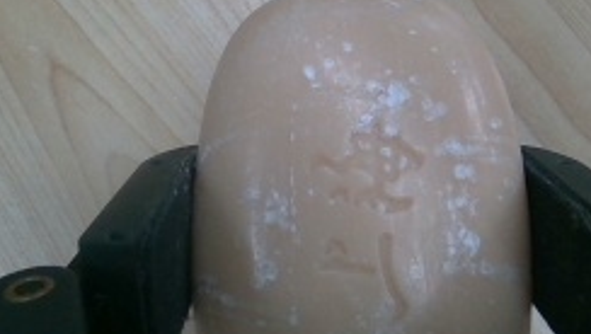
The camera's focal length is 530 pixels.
[request] How far away from the viewer does the peach soap bar at pixel <364, 219> sit?
1: 13.7 cm 2: 6.8 cm 3: 3.4 cm
[reply] 2
[request] what depth is the spot at <301, 42> at
1: 7.5 cm 2: 10.9 cm 3: 5.2 cm 4: 15.7 cm
[reply] 1
[request] Is the camera closer to the spot at <524, 100> than to the spot at <211, 284>?
1: Yes 2: No
[reply] 2
[request] does the spot at <437, 44> sit further than 20 cm away from the lens
1: Yes 2: No
[reply] 2
[request] How long would a straight line from the peach soap bar at pixel <364, 219> to the spot at <211, 284> be?
1: 1.2 cm 2: 2.3 cm
[reply] 2
[request] Tell me how far into the scene the spot at <44, 105> sits, measured from the camera.
1: 7.1 cm 2: 14.7 cm
[reply] 2
[request] Camera-to-spot at <415, 315> range?
1: 13.9 cm 2: 6.7 cm 3: 3.2 cm
[reply] 2
[request] If I'm looking through this camera, how far away is the spot at <536, 204>?
1: 13.0 cm 2: 8.2 cm 3: 20.6 cm
[reply] 2
